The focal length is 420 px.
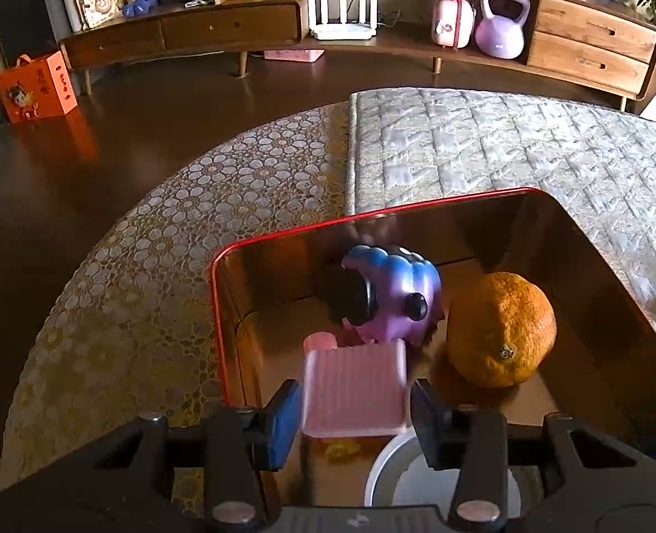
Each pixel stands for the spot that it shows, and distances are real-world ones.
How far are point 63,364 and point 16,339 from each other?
92.0 centimetres

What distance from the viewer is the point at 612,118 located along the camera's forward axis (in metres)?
0.395

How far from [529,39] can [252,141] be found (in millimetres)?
1354

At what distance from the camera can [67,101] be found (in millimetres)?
1571

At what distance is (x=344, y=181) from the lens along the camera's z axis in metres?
0.323

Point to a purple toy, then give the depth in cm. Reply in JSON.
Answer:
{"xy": [394, 295], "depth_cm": 17.5}

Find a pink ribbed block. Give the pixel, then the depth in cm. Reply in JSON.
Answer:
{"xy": [355, 387], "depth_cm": 13.7}

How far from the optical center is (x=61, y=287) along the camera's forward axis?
95.6 cm

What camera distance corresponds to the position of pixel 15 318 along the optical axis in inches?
35.56

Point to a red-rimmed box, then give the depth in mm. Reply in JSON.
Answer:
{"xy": [219, 320], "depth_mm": 162}

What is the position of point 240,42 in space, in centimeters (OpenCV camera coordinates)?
(-35.2, -87.5, 144.3)

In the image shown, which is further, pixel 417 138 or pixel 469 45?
pixel 469 45

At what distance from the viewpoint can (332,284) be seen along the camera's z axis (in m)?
0.193

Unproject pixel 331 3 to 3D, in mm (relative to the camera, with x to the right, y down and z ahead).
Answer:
(-4, -1041, 1418)

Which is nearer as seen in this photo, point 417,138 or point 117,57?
point 417,138

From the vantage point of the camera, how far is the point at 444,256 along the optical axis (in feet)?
0.761

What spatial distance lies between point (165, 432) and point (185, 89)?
5.844ft

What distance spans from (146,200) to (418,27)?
157.1 centimetres

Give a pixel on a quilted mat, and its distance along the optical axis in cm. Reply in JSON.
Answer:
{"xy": [528, 153], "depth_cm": 33.4}

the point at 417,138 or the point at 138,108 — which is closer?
the point at 417,138

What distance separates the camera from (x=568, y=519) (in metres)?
0.049
